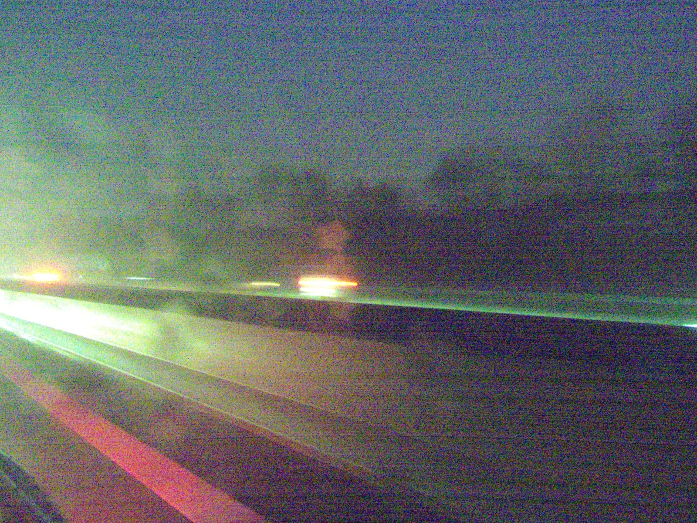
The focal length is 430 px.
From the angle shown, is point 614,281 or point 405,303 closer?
point 405,303

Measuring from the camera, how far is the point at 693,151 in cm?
2543

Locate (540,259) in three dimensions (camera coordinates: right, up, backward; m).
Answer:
(13.99, 0.10, -31.09)

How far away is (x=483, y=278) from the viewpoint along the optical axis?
111 ft

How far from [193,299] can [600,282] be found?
2507 centimetres

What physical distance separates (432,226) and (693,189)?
2062cm

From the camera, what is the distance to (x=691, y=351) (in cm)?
346

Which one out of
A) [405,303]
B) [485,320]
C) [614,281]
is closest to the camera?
[485,320]

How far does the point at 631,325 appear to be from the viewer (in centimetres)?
381

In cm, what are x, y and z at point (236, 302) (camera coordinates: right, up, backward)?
(-206, -73, -808)

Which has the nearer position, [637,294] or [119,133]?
[119,133]

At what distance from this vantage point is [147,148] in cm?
185

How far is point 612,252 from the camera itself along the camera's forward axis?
28450mm

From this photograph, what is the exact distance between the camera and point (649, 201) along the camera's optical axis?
95.1 ft

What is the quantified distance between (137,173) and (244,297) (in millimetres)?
6565

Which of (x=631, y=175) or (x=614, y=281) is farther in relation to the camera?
(x=631, y=175)

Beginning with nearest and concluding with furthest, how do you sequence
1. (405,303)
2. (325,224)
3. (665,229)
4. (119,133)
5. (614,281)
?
1. (119,133)
2. (405,303)
3. (614,281)
4. (665,229)
5. (325,224)

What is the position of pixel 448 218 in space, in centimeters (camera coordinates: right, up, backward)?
(954, 403, -4121)

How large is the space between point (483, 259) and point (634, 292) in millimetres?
11447

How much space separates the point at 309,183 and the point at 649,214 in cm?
4048

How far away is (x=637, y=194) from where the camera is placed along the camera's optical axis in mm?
29419

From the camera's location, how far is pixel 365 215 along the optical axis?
160ft

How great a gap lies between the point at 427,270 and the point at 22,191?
119 ft
